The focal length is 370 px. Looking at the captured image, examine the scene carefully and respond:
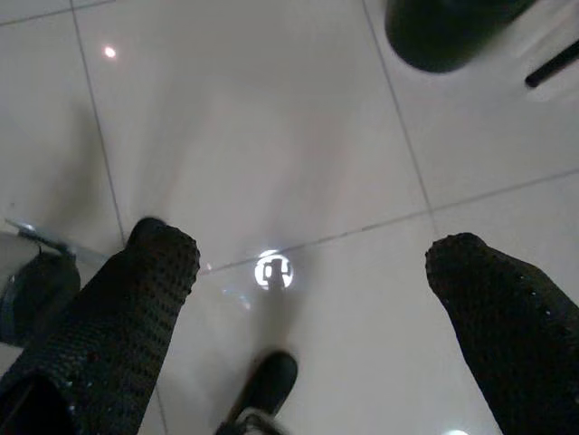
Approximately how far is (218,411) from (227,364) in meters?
0.076

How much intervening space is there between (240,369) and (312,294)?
0.173 m

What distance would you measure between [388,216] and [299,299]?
0.695 ft

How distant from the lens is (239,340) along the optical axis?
621 mm

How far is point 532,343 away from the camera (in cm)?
6.6

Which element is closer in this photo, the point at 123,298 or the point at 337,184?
the point at 123,298

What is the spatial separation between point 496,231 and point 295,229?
354 mm

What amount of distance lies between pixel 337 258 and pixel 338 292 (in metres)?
0.057

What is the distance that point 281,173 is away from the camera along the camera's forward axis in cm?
64.9

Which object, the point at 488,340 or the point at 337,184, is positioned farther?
the point at 337,184

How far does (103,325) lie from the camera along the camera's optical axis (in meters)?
0.063

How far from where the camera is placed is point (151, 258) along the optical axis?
0.083m

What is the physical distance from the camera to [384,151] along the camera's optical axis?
658mm

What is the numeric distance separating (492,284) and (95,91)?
741mm

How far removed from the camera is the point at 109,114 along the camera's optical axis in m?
0.656

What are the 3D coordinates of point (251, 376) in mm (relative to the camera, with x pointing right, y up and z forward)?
(-57, -277, 609)

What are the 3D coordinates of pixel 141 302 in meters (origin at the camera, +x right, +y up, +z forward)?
(-0.029, -0.018, 0.073)

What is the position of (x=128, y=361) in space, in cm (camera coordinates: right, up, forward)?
(-2.8, -2.7, 6.5)

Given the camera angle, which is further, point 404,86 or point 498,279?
point 404,86

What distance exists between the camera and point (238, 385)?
0.611 m

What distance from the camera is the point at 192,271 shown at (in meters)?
0.097
